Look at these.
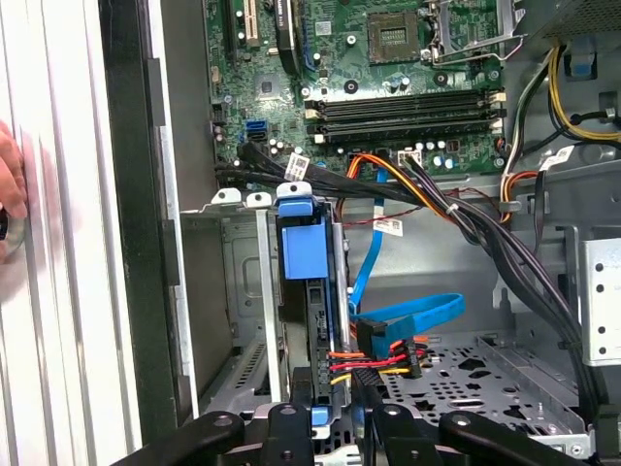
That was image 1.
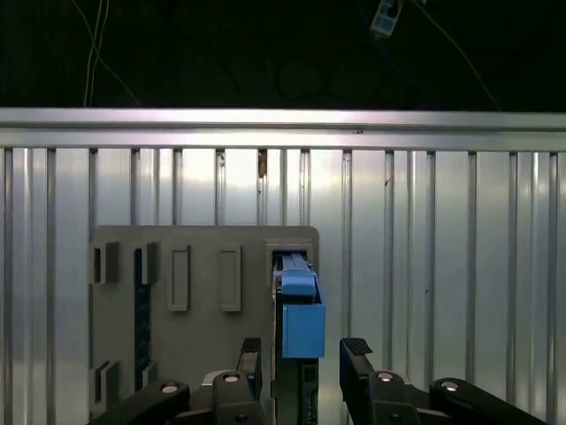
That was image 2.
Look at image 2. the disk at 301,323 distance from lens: 170mm
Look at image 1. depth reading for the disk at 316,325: 199mm
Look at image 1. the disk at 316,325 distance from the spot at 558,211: 185mm
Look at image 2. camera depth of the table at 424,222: 333mm
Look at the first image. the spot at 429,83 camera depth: 324mm
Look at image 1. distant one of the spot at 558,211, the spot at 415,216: The spot at 415,216
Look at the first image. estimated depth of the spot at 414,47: 321mm
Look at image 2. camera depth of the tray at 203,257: 320mm
